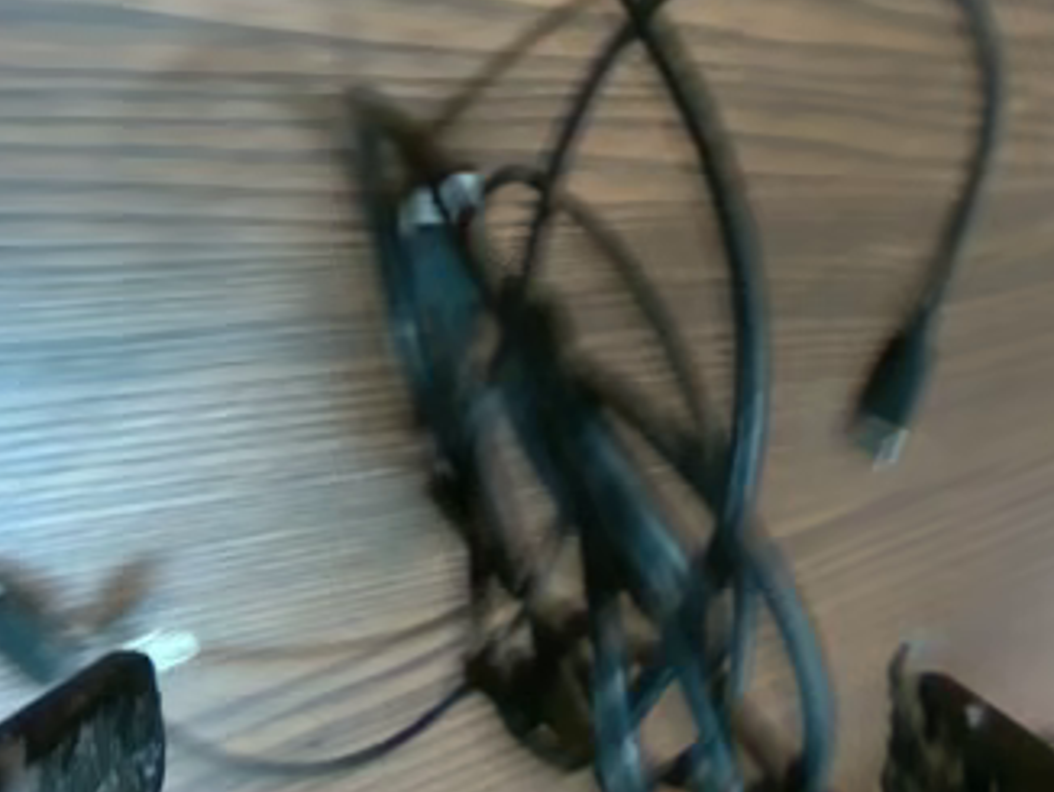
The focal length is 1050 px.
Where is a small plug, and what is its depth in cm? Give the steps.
Pixel: (893, 392)
Endpoints: (869, 454), (921, 310)
Size in the image = √((921 - 869)² + (454 - 310)²) = 153 px
Physical size ≈ 5.1 cm
Distance = focal length · physical size / size in the image = 1050 · 5.1 / 153 = 35.0 cm
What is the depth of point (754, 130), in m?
0.25
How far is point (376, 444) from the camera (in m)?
0.24
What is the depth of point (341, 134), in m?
0.20
